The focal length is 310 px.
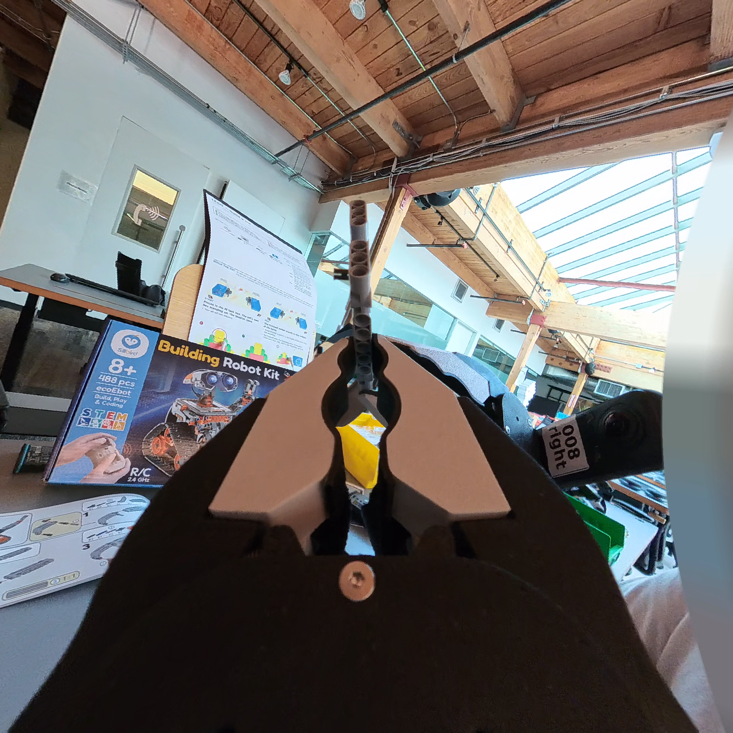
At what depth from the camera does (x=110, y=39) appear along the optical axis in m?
3.06

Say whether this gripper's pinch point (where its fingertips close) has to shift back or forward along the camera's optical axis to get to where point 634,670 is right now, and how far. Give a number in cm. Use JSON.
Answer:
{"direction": "back", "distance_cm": 10.9}

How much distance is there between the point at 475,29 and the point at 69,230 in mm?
4292

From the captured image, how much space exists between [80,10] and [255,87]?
153.5 centimetres

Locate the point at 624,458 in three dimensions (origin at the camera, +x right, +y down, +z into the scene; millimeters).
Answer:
(151, 54, 180)

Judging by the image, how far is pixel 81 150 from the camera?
3.27 metres

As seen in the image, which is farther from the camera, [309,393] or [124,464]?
[124,464]

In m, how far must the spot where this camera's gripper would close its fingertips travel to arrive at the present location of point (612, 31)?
3.22

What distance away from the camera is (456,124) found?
3069 mm

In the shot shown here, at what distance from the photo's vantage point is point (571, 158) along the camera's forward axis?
2322mm

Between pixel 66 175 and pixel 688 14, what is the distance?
5247 mm

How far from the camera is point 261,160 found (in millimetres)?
4279

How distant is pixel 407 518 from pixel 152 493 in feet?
1.68

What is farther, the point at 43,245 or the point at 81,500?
the point at 43,245

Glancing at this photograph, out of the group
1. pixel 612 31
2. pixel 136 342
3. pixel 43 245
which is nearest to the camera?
pixel 136 342

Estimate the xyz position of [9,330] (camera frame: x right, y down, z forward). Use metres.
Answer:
(-3.144, -0.321, 2.710)

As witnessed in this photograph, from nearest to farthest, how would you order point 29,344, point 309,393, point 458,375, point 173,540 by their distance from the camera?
point 173,540 → point 309,393 → point 458,375 → point 29,344

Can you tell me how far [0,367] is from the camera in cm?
203.6

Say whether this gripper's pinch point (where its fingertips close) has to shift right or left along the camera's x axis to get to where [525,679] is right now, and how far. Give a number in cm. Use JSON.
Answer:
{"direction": "right", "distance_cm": 2.1}

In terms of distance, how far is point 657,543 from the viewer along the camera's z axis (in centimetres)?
161.5

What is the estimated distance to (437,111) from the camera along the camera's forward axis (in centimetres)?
309.0

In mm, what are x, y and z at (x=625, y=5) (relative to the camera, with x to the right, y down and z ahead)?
(1544, -2151, 1833)

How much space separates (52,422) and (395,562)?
71.0 cm

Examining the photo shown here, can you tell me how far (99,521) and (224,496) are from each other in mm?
420

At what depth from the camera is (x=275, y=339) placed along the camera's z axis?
70.7 cm

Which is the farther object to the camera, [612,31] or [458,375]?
[612,31]

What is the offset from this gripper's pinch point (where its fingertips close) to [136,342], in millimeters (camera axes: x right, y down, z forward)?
(-340, -21, 304)
